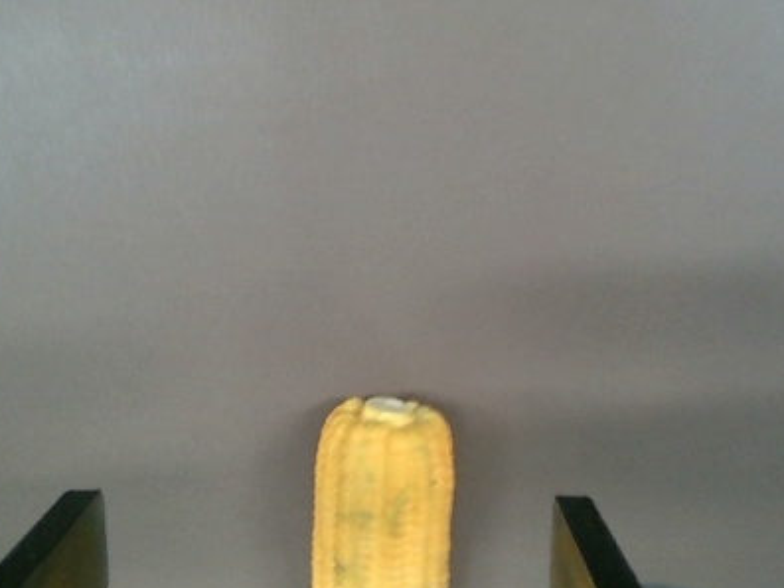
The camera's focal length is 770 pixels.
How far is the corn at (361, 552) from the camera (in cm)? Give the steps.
Actual span ≈ 4.8 cm
Edge pixels: (313, 550), (449, 556)
Span in the image = √((449 − 313)² + (556 − 550)²) = 136 px
Depth = focal length × actual span ÷ span in the image = 770 × 4.8 ÷ 136 = 27.2 cm
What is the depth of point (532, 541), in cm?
30.4
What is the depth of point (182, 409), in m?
0.303
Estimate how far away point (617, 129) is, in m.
0.287
